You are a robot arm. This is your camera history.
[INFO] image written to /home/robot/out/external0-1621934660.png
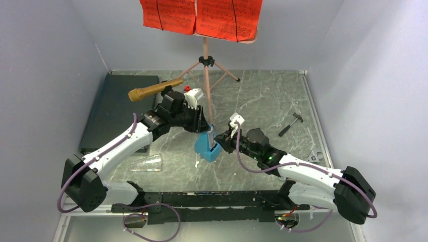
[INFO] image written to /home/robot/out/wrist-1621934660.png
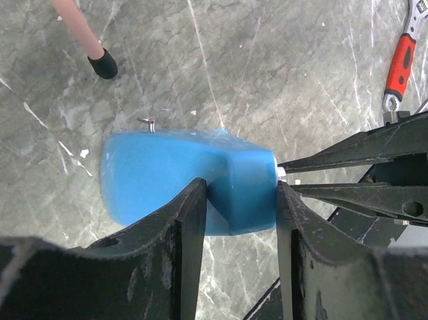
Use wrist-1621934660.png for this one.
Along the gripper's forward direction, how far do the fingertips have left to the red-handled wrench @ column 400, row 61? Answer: 33.2 cm
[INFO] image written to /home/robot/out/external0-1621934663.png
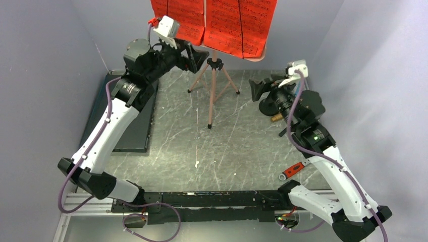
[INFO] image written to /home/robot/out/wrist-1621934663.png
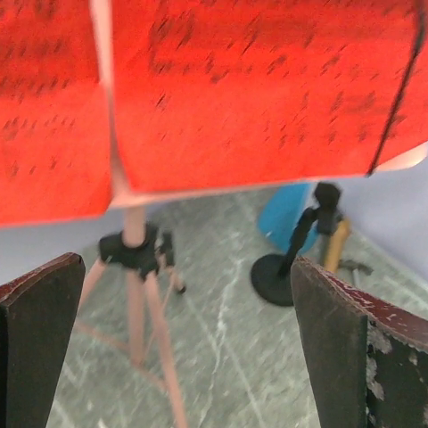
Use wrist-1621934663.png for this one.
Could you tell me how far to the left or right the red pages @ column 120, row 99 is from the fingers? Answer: left: 3.7 cm
